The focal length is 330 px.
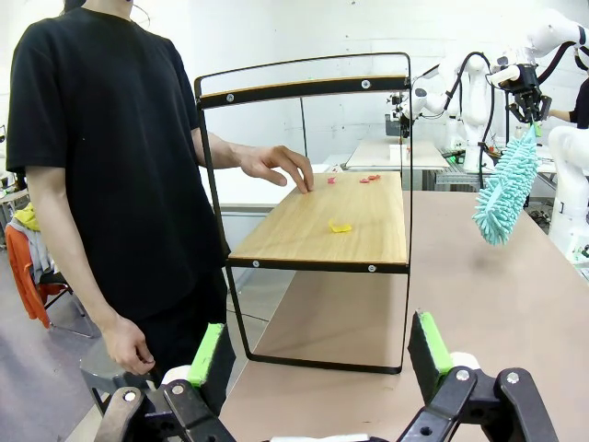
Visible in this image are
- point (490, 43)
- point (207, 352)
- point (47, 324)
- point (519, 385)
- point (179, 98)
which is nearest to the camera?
point (519, 385)

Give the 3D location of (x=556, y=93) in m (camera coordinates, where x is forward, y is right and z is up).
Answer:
(2.501, 2.654, 1.504)

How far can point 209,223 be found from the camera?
68.5 centimetres

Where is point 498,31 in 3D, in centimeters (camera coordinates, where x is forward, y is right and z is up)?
(243.8, 195.3, 204.5)

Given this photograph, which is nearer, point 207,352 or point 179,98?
point 207,352

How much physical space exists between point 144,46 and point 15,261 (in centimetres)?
150.2

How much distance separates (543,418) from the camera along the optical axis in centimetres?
6.6

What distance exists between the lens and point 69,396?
1.195 metres

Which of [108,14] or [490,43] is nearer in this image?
[108,14]

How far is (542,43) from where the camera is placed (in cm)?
54.9

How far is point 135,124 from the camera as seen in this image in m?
0.475

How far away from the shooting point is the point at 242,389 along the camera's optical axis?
38.5 cm

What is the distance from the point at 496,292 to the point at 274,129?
2727 millimetres

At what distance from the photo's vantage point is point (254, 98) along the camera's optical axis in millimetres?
288

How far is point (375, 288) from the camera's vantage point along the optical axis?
568 millimetres

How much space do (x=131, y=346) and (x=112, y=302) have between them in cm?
8.5

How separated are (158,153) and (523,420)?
1.977 ft

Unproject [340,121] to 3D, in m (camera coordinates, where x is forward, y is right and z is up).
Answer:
(3.202, 0.388, 1.179)

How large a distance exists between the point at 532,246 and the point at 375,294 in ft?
1.348

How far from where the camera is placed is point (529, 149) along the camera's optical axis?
0.561 metres

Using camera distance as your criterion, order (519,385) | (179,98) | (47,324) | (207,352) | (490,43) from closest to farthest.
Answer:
(519,385)
(207,352)
(179,98)
(47,324)
(490,43)

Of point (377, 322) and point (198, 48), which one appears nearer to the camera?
point (377, 322)

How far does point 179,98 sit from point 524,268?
0.778 m
